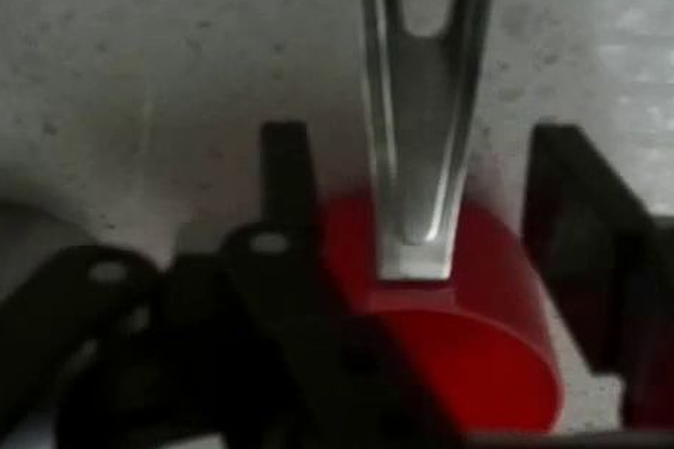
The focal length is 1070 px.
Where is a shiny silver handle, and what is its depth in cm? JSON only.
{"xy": [423, 15], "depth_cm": 16.3}
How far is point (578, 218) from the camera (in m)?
0.145
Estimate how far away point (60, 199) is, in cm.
22.0
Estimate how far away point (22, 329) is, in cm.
10.8
